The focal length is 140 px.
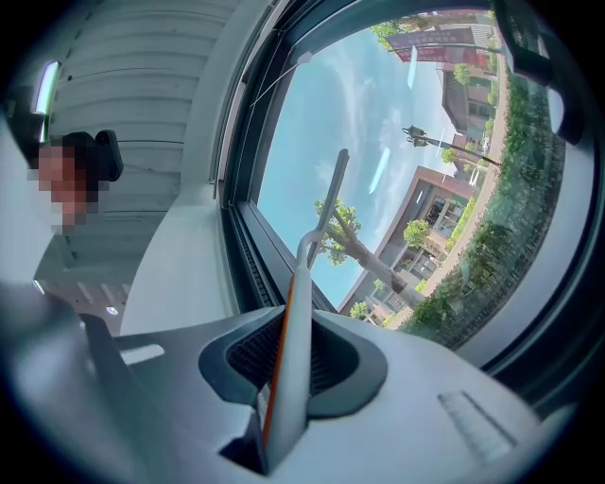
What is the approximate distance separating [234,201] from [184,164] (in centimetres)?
99.4

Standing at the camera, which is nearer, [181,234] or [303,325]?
[303,325]

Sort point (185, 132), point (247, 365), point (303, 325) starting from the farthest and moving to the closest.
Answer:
point (185, 132) → point (303, 325) → point (247, 365)

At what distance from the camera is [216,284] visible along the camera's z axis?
299 millimetres

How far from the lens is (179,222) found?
0.449m

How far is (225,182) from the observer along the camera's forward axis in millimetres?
532

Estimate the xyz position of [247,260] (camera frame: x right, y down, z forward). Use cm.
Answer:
(-11.7, 4.8, 30.9)

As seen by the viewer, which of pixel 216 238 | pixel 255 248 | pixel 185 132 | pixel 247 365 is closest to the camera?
pixel 247 365

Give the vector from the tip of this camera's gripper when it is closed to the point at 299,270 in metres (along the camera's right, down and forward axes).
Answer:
(0.007, -0.025, 0.015)

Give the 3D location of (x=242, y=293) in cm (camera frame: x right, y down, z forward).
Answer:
(-12.0, 11.6, 27.9)

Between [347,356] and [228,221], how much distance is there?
1.815 ft

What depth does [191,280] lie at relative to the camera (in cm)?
28.1

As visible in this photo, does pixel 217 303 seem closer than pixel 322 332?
No

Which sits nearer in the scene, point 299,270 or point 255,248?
point 299,270

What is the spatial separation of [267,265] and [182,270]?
0.223m

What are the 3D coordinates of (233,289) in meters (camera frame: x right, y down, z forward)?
(-0.152, 0.117, 0.301)

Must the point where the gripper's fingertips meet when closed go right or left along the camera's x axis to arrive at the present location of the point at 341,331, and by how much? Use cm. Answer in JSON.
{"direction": "right", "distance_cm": 3.0}

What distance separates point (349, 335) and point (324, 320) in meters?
0.020

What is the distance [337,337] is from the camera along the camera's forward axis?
67 millimetres

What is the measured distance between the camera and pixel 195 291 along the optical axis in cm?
26.2

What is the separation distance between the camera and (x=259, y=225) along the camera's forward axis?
0.454 m

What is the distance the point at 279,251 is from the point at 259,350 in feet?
0.962

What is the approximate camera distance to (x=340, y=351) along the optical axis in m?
0.064

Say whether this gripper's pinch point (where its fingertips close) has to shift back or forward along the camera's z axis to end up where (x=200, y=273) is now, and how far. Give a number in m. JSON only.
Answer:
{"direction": "forward", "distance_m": 0.201}

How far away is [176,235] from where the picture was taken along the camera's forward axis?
0.387 meters

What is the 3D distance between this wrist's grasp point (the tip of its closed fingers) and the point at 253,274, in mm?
194

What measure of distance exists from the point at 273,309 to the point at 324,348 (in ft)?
0.145
